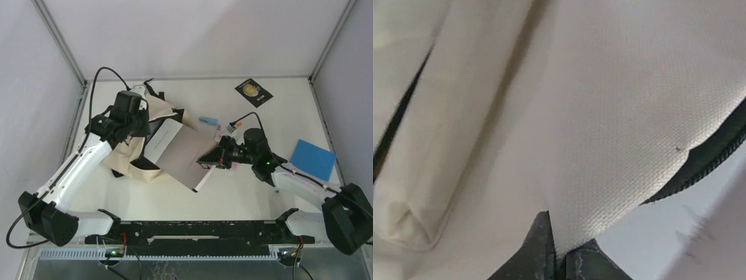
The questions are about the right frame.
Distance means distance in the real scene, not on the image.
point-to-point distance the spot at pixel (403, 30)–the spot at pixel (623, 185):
245 mm
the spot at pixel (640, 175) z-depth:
110 mm
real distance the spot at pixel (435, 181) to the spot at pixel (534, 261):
216 mm
